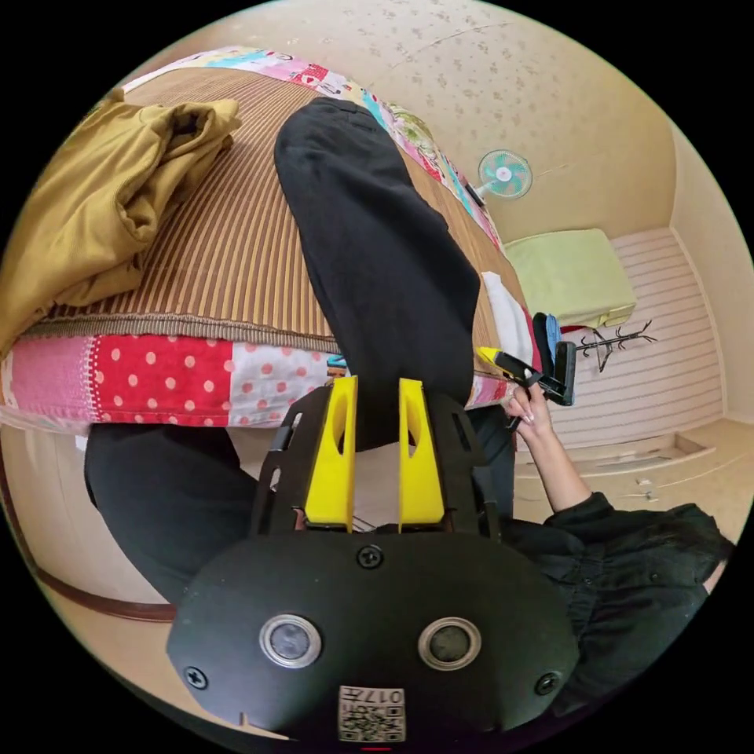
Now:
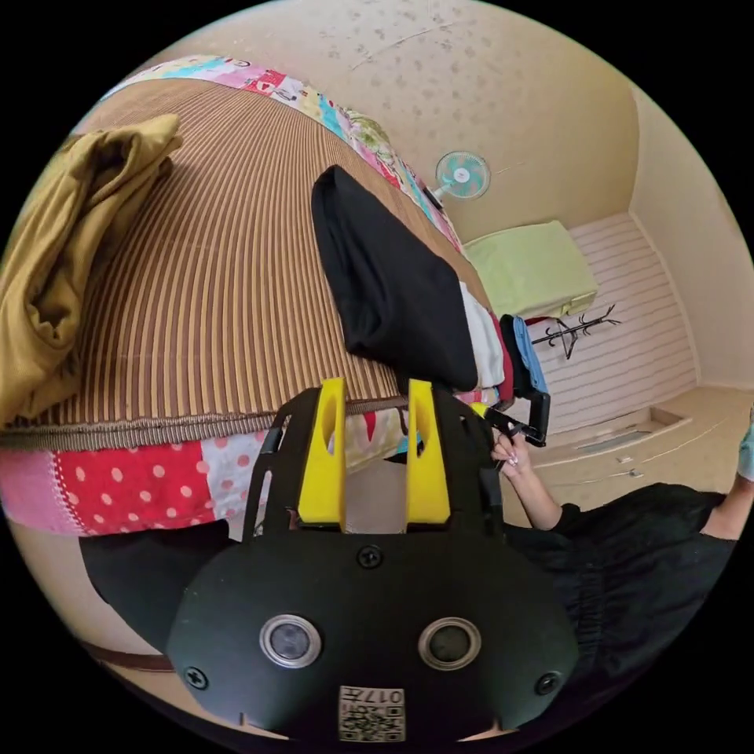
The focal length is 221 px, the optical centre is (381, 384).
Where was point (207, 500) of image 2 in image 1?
[225, 401]
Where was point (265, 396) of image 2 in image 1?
[296, 320]
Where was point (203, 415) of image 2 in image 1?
[241, 321]
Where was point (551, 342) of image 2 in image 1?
[586, 352]
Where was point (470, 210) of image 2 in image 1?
[512, 209]
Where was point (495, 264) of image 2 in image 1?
[534, 266]
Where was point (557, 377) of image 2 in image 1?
[588, 389]
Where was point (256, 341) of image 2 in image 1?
[295, 278]
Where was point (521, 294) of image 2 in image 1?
[559, 300]
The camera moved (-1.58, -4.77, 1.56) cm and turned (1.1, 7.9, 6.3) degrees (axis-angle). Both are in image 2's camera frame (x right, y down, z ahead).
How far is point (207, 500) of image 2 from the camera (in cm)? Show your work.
In image 1: (225, 401)
Lens distortion: too large to triangulate
Depth ≈ 10.5 cm
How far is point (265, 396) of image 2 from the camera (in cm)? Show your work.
In image 1: (296, 320)
Lens distortion: too large to triangulate
Depth ≈ 13.9 cm
